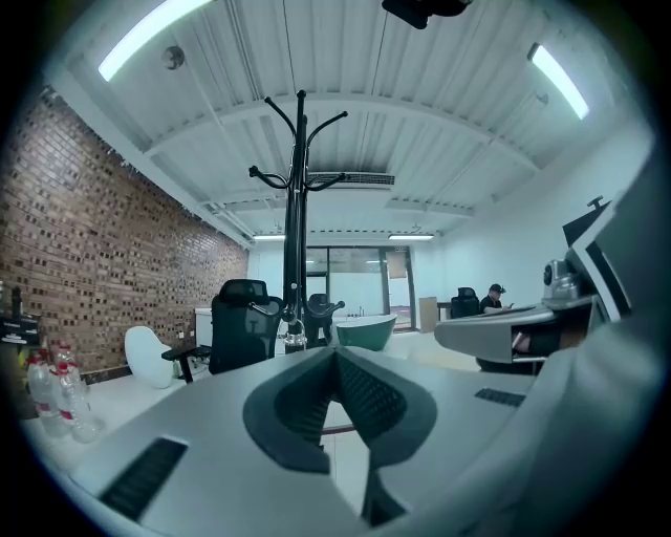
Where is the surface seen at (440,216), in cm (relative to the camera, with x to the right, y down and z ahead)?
(531.4, -236.3, 695.9)

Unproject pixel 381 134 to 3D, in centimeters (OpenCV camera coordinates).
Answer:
(115.3, -320.2, 324.0)

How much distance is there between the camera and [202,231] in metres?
4.996

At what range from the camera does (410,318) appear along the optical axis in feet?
29.182

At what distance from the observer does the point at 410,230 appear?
8.701 meters

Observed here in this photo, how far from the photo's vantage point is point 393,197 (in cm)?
576.7

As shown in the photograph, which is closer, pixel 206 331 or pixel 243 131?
pixel 243 131

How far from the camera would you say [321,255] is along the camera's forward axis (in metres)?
9.547

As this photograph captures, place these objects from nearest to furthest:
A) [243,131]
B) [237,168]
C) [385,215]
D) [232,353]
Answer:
[232,353] < [243,131] < [237,168] < [385,215]

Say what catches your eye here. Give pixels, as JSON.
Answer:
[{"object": "stand", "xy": [296, 211]}]

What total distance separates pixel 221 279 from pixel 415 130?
339.36 inches

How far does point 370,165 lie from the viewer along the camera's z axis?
423.6cm

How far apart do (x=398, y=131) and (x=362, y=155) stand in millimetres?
1167

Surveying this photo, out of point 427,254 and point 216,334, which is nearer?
point 216,334

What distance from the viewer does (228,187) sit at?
4547 millimetres

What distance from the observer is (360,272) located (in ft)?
30.975

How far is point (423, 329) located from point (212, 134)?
11822 millimetres

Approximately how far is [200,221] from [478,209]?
38.163 ft
